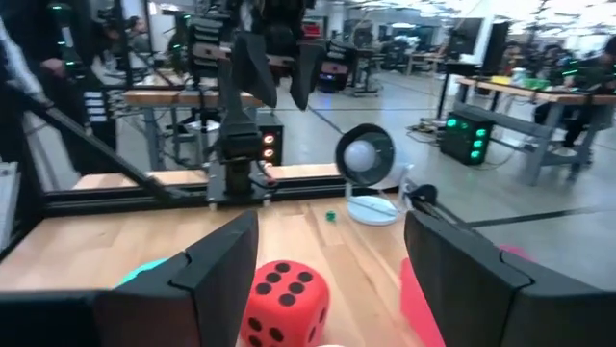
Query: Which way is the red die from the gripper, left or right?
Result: Left
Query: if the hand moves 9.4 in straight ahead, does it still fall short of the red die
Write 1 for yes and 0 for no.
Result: 0
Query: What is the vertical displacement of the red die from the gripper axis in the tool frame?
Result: 6.9 in down
